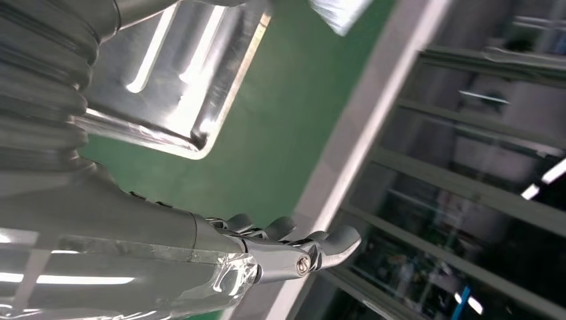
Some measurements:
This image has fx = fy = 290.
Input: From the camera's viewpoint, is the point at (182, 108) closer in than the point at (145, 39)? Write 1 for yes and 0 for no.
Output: 0
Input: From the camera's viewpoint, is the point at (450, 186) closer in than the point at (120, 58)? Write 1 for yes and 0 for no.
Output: 0
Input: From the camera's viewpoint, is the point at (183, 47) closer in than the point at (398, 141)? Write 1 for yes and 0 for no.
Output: 1
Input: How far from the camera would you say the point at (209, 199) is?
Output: 451 millimetres
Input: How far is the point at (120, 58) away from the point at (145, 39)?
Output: 25 millimetres
